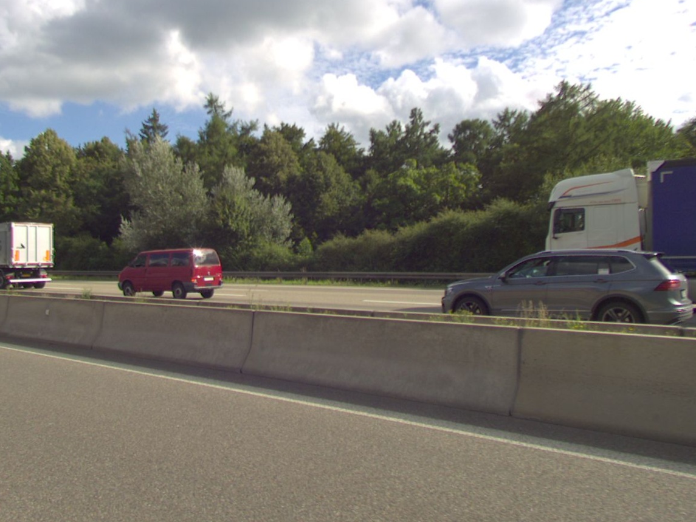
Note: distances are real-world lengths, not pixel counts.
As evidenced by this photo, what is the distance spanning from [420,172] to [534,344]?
56.1 metres

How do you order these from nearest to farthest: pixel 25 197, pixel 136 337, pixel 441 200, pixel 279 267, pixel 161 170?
pixel 136 337, pixel 279 267, pixel 161 170, pixel 441 200, pixel 25 197

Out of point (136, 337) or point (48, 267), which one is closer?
point (136, 337)

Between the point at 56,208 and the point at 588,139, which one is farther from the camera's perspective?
the point at 56,208

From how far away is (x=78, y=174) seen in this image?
7408 centimetres

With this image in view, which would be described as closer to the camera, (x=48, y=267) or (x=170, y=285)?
(x=170, y=285)

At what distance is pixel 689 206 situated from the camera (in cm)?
1735

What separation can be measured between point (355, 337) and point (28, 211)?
72.6 metres

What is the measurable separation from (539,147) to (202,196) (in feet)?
91.1

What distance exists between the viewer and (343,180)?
59540 millimetres

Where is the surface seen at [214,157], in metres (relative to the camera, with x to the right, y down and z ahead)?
(-14.96, -11.23, 66.36)

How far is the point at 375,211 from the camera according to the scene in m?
55.5

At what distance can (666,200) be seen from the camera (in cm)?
1766

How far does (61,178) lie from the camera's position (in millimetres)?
70709

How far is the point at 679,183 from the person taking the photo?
17707 mm

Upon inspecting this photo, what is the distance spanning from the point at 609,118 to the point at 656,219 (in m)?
35.7

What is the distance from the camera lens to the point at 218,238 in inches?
1905

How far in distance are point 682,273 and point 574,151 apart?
132 feet

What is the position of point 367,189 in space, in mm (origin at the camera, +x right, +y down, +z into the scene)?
(1767, -7042, 61777)

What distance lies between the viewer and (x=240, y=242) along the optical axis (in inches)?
1909

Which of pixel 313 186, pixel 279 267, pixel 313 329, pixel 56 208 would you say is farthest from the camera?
pixel 56 208

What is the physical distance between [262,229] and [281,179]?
11.5 m

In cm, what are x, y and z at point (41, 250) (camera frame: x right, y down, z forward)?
(-1713, -54, 3199)
